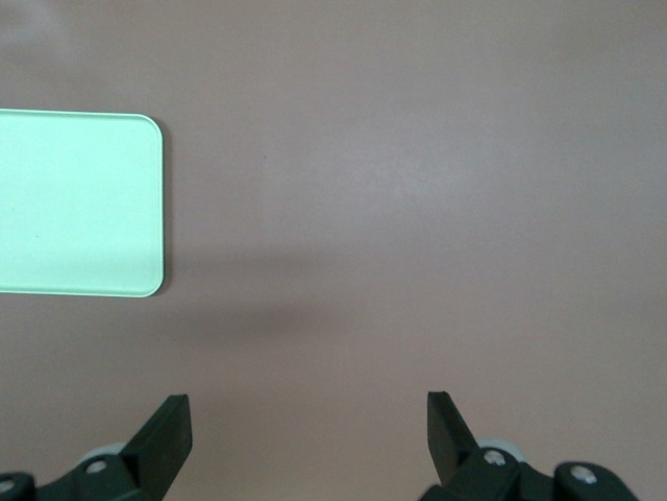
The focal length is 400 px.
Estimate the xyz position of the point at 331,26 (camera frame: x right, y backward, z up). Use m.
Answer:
(-0.006, -0.567, 0.319)

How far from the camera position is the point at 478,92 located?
1.892ft

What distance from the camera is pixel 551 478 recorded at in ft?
0.332

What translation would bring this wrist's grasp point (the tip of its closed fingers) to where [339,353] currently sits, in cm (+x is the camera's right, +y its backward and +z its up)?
(1.6, -45.2, -9.4)

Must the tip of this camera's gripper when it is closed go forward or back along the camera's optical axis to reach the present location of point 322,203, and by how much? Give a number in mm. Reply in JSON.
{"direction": "forward", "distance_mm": 430}

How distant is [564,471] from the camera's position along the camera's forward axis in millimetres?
97

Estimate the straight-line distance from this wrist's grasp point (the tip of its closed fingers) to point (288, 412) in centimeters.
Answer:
50.3

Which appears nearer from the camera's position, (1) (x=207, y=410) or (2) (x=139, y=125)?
(2) (x=139, y=125)

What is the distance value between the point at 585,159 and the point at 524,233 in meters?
0.138

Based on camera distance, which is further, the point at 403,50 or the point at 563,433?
the point at 563,433

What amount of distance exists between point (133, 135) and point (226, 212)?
172 millimetres

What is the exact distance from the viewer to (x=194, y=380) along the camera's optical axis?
620 millimetres

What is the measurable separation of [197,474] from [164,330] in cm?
23.9

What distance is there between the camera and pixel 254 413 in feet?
2.053

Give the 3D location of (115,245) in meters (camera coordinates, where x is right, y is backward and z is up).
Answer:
(-0.328, -0.595, 0.009)

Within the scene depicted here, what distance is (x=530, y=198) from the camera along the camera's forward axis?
1.943ft

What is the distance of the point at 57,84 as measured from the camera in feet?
1.884

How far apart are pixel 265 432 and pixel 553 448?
0.457 m

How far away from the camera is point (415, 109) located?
57.9 centimetres

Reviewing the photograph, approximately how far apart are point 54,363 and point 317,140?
1.732ft

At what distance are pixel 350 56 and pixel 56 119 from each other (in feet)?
1.420

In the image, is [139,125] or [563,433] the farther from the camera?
[563,433]

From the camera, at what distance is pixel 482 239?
1.964 ft

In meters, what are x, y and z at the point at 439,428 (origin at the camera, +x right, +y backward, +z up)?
(0.034, -0.131, -0.058)

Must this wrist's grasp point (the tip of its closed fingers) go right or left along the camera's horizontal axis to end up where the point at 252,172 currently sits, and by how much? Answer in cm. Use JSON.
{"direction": "left", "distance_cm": 11.1}
